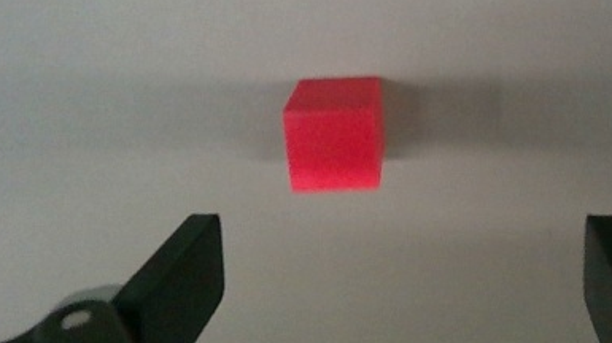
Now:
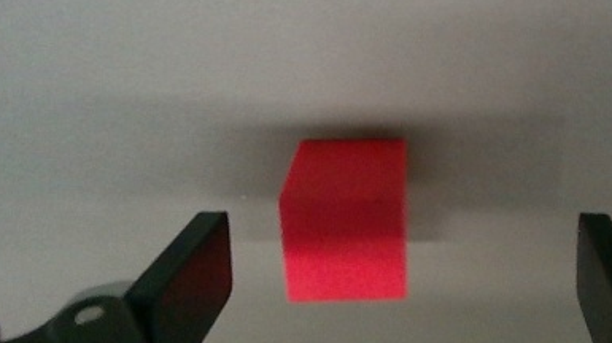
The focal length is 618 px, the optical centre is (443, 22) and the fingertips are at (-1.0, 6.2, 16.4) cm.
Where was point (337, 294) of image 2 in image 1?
[332, 185]
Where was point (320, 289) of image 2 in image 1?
[317, 182]
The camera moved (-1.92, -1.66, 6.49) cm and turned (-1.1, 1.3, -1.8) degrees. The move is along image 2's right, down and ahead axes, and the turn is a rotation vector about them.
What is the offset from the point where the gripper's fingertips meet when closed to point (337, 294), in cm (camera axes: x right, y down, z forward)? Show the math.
In image 1: (332, 185)
Lens distortion: small
With the camera's turn undone = (332, 185) rotated by (1.1, -1.3, 1.8) degrees = (313, 169)
Shift in y = 169 - 294 = -125 px
Pixels from centre = 169 - 22 = 147 px
Depth = (focal length * move down - pixels from centre * move ahead) / shift = (618 * (-1.66) - 147 * 6.49) / (-125) = (-1025.88 - 954.03) / (-125) = -1979.91 / (-125) = 15.8 cm
Right of the camera = (x - centre x) * depth / focal length = (337 - 443) * 15.8 / 618 = -2.7 cm
Down from the camera = (y - centre y) * depth / focal length = (294 - 22) * 15.8 / 618 = 7.0 cm
From the fingertips = (right, down, depth) - fingertips = (-2.7, 7.0, 15.8) - (-1.0, 6.2, 16.4) = (-1.7, 0.8, -0.6) cm
Is that point where the fingertips would close? yes
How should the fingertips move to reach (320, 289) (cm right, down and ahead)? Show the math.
In image 1: (317, 182)
Lens distortion: small
With the camera's turn undone = (317, 182) rotated by (1.1, -1.3, 1.8) degrees = (298, 166)
Shift in y = 166 - 289 = -123 px
Pixels from centre = 166 - 22 = 144 px
Depth = (focal length * move down - pixels from centre * move ahead) / shift = (618 * (-1.66) - 144 * 6.49) / (-123) = (-1025.88 - 934.56) / (-123) = -1960.44 / (-123) = 15.9 cm
Right of the camera = (x - centre x) * depth / focal length = (320 - 443) * 15.9 / 618 = -3.2 cm
Down from the camera = (y - centre y) * depth / focal length = (289 - 22) * 15.9 / 618 = 6.9 cm
From the fingertips = (right, down, depth) - fingertips = (-3.2, 6.9, 15.9) - (-1.0, 6.2, 16.4) = (-2.2, 0.7, -0.5) cm
Is that point where the fingertips would close? maybe
